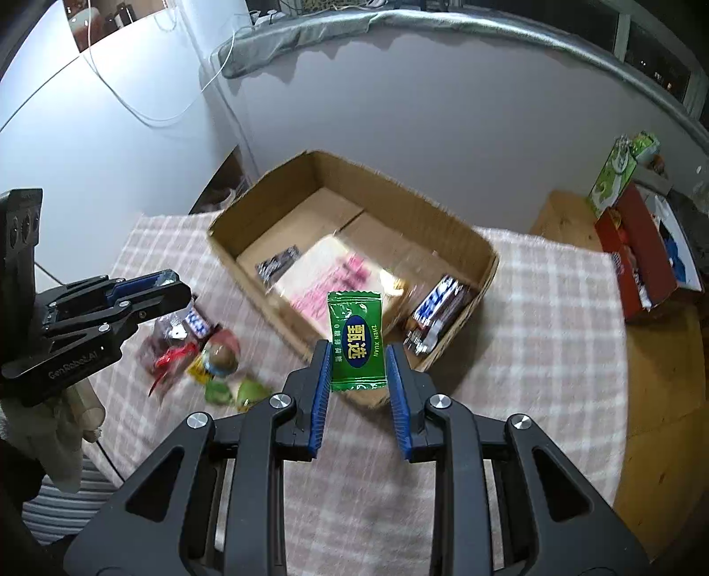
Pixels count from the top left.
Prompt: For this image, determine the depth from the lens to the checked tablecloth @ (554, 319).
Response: About 22.6 centimeters.

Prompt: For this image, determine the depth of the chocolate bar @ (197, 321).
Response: About 26.1 centimeters.

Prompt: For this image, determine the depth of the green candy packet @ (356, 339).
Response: About 11.9 centimeters.

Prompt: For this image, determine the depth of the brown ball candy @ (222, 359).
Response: About 24.0 centimeters.

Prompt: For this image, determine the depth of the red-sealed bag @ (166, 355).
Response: About 23.9 centimeters.

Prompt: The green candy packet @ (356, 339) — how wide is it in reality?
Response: Best guess: 2.2 centimeters.

